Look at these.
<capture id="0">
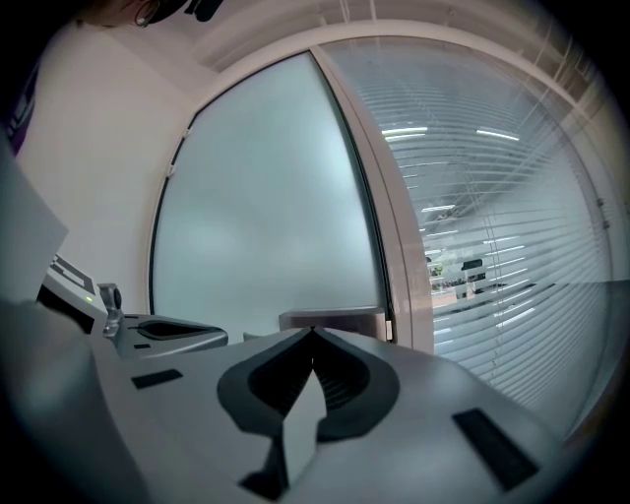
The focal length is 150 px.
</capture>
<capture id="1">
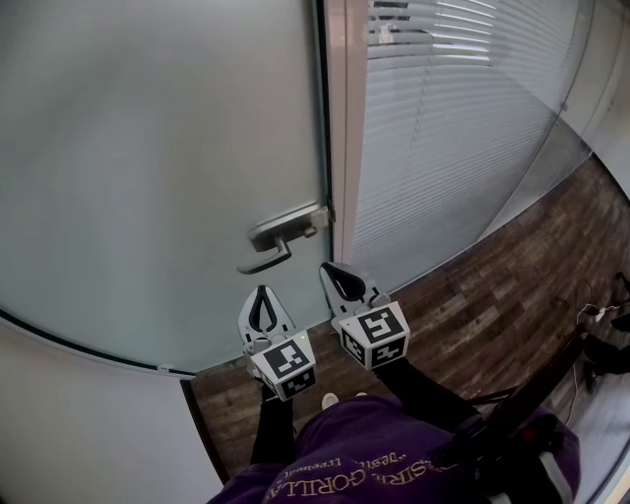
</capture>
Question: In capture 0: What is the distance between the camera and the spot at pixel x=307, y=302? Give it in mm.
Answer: 250 mm

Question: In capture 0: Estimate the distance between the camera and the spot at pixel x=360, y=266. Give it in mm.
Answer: 232 mm

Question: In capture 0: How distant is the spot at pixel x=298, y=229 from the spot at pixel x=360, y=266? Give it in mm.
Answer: 132 mm

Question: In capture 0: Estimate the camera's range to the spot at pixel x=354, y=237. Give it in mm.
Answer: 242 mm

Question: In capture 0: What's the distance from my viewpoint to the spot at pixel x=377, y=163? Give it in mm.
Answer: 226 mm

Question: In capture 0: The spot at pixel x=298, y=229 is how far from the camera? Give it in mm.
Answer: 277 mm

